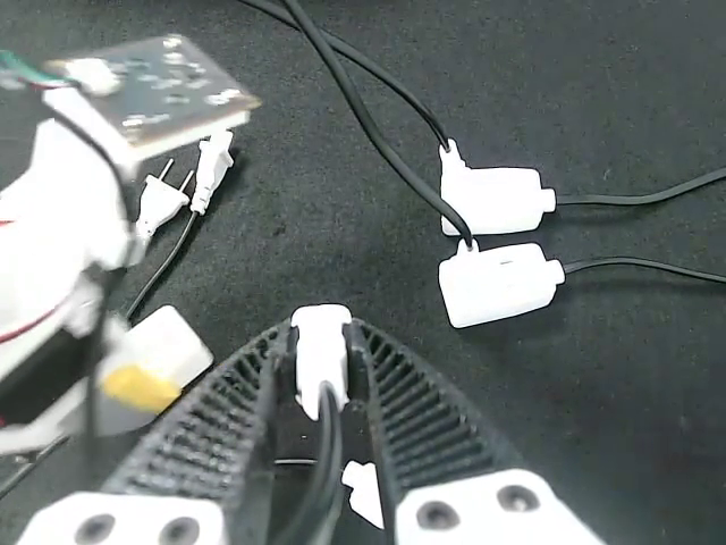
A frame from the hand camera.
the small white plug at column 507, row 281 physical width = 3.2 centimetres.
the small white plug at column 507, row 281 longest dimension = 5.6 centimetres.
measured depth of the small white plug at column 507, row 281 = 23.5 centimetres.
